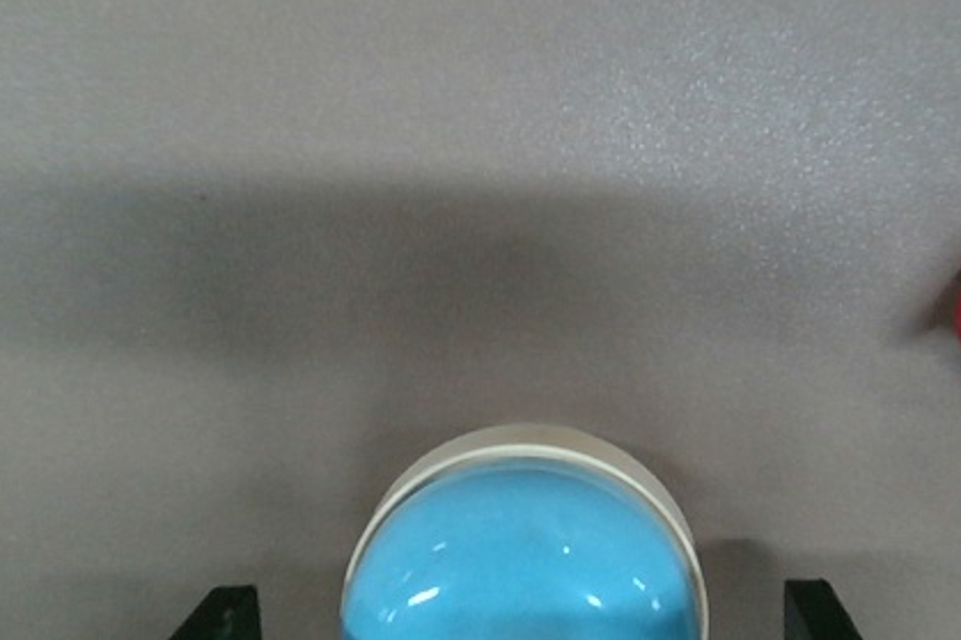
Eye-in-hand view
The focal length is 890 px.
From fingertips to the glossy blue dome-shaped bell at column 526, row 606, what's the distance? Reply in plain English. 4.1 cm.
